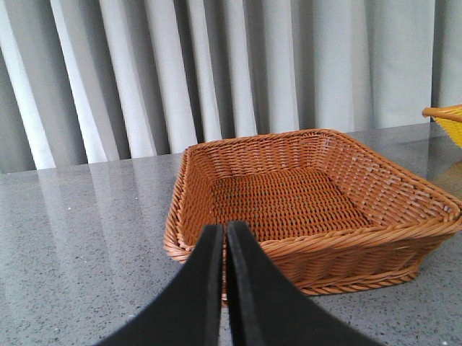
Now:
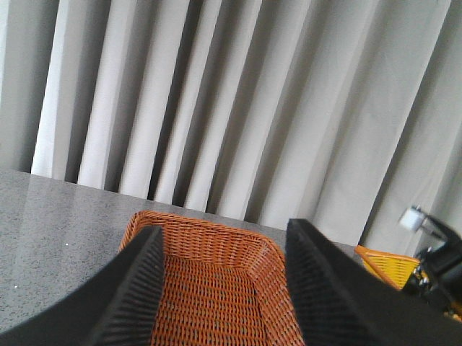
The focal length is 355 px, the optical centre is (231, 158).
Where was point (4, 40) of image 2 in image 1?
[16, 47]
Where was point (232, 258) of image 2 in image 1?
[296, 160]
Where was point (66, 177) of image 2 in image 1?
[120, 157]
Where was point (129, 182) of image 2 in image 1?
[176, 140]
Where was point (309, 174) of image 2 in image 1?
[350, 64]
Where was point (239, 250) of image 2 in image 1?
[300, 151]
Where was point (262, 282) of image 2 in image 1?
[334, 168]
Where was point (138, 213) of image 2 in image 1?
[188, 149]
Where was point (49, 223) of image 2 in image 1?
[115, 189]
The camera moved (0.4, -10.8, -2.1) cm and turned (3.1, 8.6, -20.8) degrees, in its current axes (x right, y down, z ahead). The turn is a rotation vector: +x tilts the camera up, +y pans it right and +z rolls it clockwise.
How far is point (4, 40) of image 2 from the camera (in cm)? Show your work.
Match in image 1: (16, 47)
Lens distortion: small
Without the rotation = (16, 47) rotated by (-3.1, -8.6, 20.8) degrees = (0, -26)
Parallax in y = -26 - 40 = -66 px
Pixels from centre = -26 - 158 = -184 px
Depth = (focal length * move down - pixels from centre * move ahead) / parallax = (355 * (-10.8) - (-184) * (-2.1)) / (-66) = (-3834 - 386.4) / (-66) = -4220.4 / (-66) = 63.9 cm
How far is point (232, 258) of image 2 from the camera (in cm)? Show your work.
Match in image 1: (296, 160)
Lens distortion: small
Without the rotation = (296, 160) rotated by (-3.1, -8.6, 20.8) degrees = (235, 192)
Parallax in y = 192 - 258 = -66 px
Pixels from centre = 192 - 158 = 34 px
Depth = (focal length * move down - pixels from centre * move ahead) / parallax = (355 * (-10.8) - 34 * (-2.1)) / (-66) = (-3834 - (-71.4)) / (-66) = -3762.6 / (-66) = 57.0 cm
